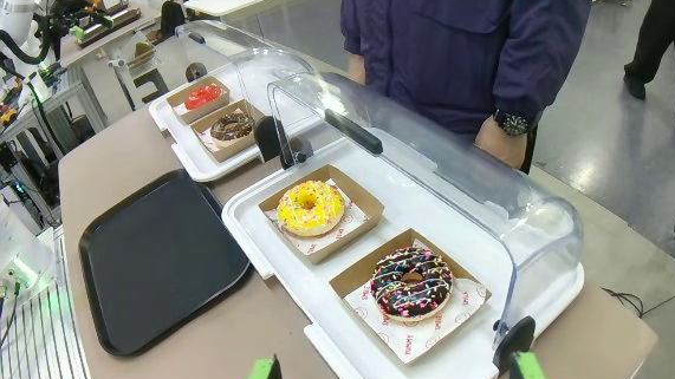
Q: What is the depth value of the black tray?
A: roughly 60.9 centimeters
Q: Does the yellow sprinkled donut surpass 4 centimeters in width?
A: yes
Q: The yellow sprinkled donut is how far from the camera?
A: roughly 58.3 centimeters
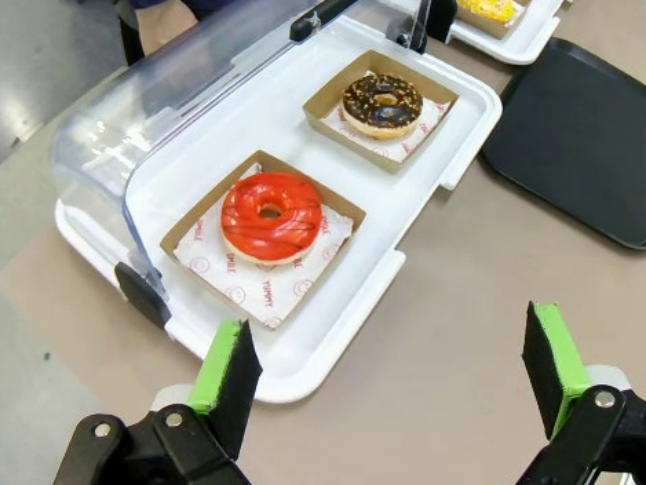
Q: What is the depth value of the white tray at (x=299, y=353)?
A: roughly 40.6 centimeters
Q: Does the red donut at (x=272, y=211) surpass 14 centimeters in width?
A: no
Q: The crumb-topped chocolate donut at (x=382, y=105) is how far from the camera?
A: roughly 56.3 centimeters
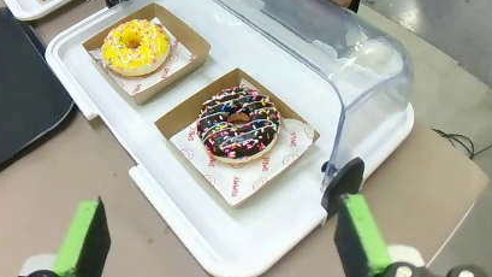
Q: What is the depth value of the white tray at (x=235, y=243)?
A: roughly 39.8 centimeters
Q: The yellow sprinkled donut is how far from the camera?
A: roughly 58.3 centimeters
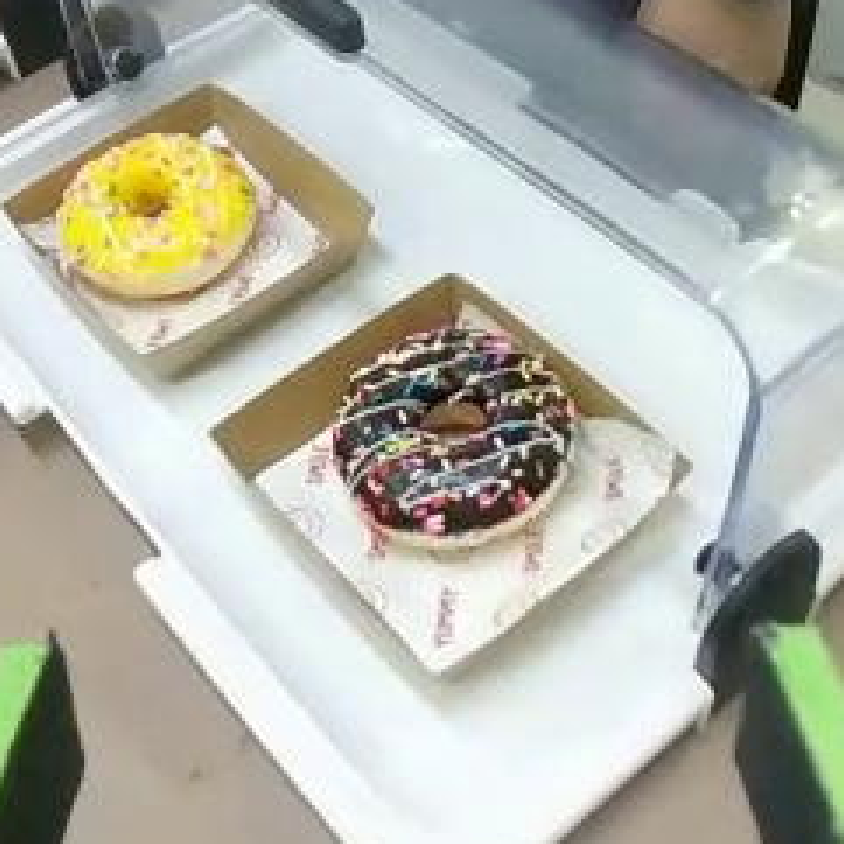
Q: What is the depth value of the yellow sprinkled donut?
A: roughly 58.9 centimeters
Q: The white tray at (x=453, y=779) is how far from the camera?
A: roughly 39.6 centimeters
